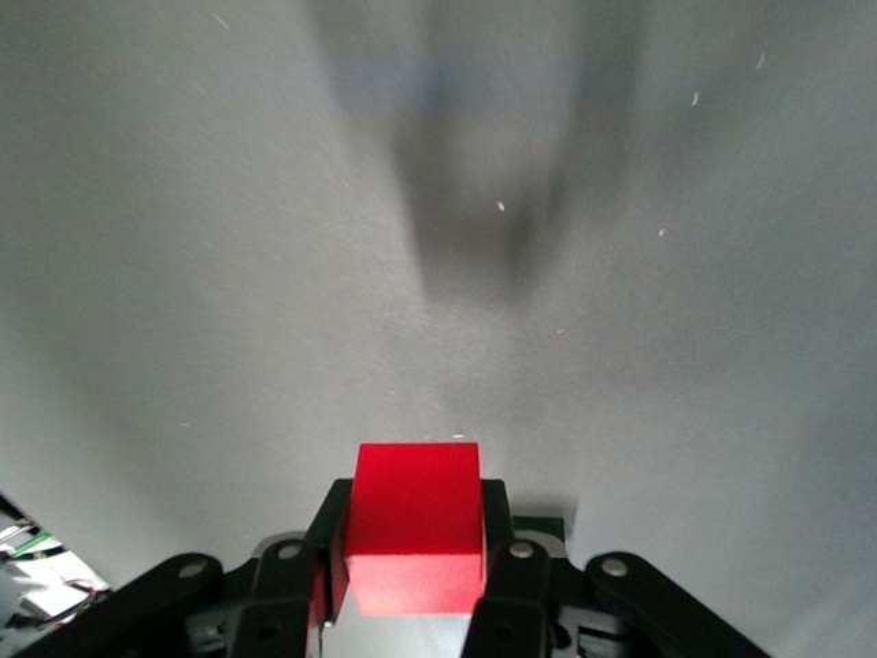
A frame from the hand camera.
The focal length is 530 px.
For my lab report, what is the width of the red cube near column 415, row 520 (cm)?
3.3 centimetres
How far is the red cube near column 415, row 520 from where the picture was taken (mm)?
130 millimetres
